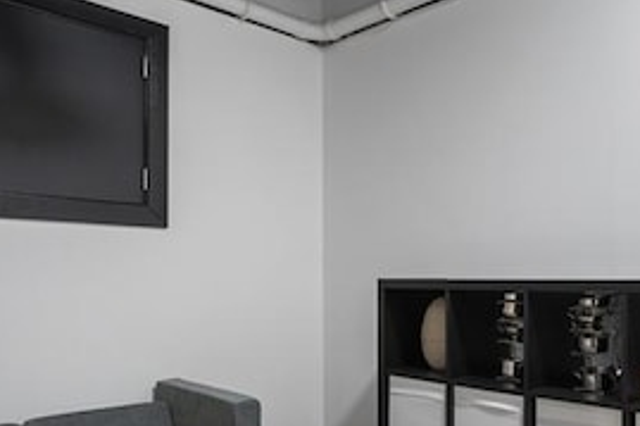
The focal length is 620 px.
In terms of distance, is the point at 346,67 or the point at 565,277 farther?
the point at 346,67

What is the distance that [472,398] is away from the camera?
237cm

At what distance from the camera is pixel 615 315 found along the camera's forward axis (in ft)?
6.59

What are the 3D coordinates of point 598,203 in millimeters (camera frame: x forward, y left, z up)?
(2444, -1172, 45)

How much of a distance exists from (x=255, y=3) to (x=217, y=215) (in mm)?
1147

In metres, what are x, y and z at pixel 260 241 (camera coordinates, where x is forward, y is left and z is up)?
(3.70, 0.29, -0.18)

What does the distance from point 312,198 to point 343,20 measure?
1.04 metres

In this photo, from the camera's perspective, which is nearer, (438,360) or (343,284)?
(438,360)

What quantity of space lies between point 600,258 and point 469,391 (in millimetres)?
778

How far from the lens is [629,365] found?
1.90 metres

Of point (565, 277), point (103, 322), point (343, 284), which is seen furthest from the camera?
point (343, 284)

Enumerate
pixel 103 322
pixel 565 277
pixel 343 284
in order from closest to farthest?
pixel 565 277
pixel 103 322
pixel 343 284

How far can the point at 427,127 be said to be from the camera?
3.29 metres

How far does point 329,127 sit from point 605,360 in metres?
2.37

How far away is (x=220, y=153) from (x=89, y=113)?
25.2 inches

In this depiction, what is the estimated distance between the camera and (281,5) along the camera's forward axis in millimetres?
3970

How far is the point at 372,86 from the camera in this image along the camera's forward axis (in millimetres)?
3654

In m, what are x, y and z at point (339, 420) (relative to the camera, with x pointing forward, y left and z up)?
(3.69, -0.14, -1.24)

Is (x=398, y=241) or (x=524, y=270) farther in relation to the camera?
(x=398, y=241)

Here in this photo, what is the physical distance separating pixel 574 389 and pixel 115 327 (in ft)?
7.01

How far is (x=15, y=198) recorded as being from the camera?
3.00 m

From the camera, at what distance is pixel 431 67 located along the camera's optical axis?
10.8ft

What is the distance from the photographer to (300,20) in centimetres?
377
